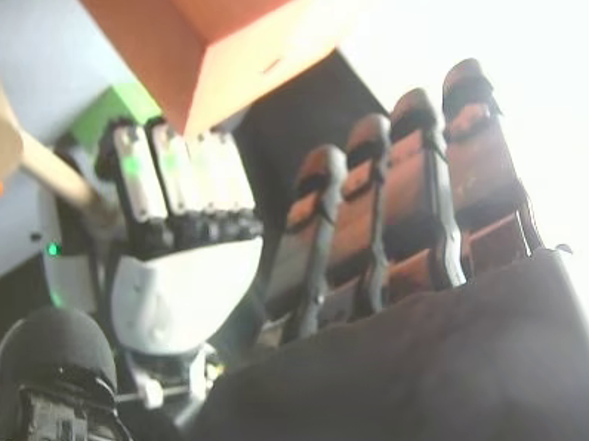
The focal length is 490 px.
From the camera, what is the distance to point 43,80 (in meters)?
0.334

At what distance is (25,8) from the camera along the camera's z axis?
10.24 inches

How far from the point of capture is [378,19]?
686 mm

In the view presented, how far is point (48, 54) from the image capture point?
312 mm

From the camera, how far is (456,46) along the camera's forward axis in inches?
25.51
